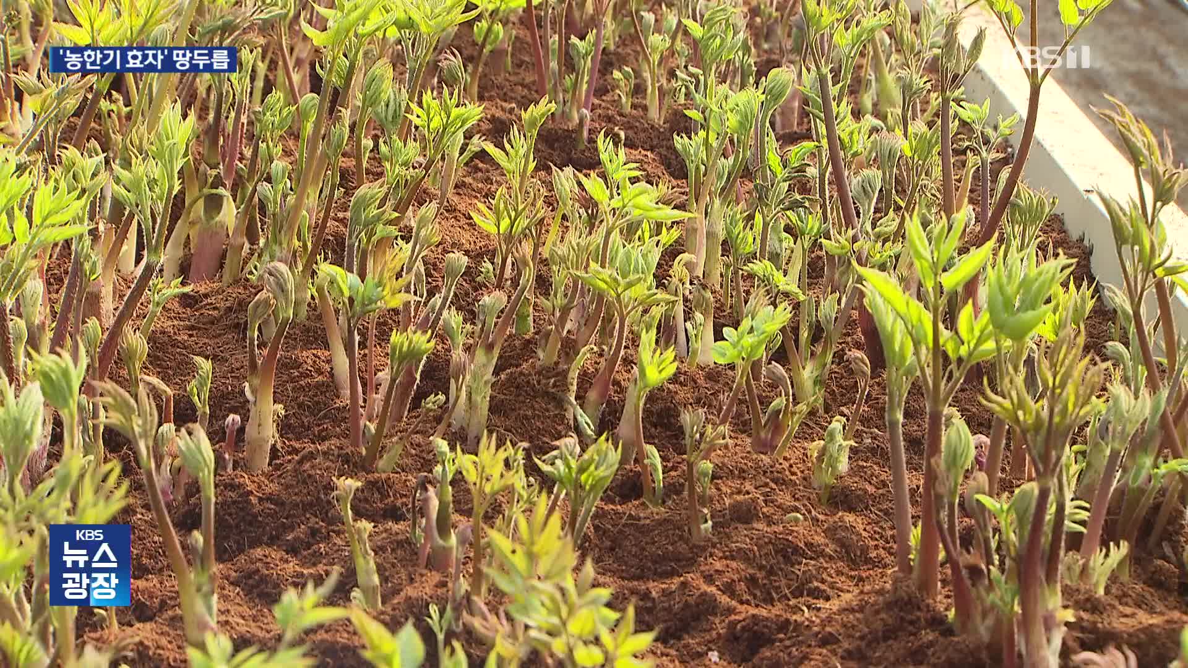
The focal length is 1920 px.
<question>Please estimate the real-world length of the young plant sprout at (935, 347), taking its longest visible dimension.</question>
<answer>roughly 24 centimetres</answer>
<question>which of the unfurling leaf bud at (830, 456) and the young plant sprout at (935, 347) does the camera see from farther away</question>
<answer>the unfurling leaf bud</answer>
<question>How far away does the green leaf at (920, 250) sit from the point where this was shot?</question>
<answer>roughly 123 centimetres</answer>
<question>real length of the unfurling leaf bud at (830, 456)?</question>
<answer>roughly 7 centimetres</answer>
